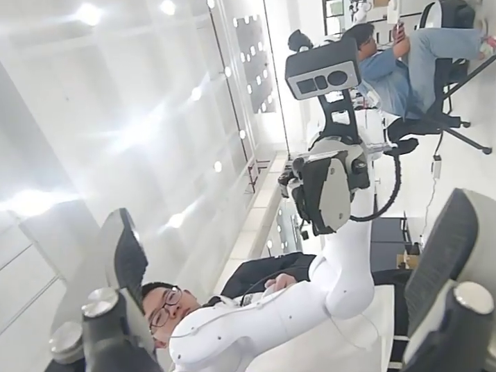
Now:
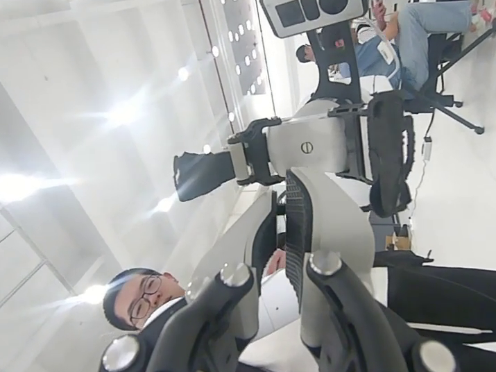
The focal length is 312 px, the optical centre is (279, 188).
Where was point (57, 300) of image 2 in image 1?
hidden
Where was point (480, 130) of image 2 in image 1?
[487, 150]
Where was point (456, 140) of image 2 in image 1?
[465, 159]
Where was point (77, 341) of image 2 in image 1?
hidden
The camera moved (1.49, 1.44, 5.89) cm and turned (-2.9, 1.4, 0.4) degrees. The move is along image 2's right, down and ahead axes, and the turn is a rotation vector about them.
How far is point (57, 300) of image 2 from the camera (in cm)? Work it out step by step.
Match in image 1: hidden, so can't triangulate
Depth by eye ≈ 329.6 cm
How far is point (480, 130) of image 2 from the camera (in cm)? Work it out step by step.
Match in image 1: (487, 150)
Lens distortion: small
With the camera's turn undone = (487, 150) rotated by (2.9, -1.4, -0.4) degrees = (477, 133)
Disparity in x = 477 − 480 = -3 px, too small to triangulate
Depth by eye ≈ 217.9 cm
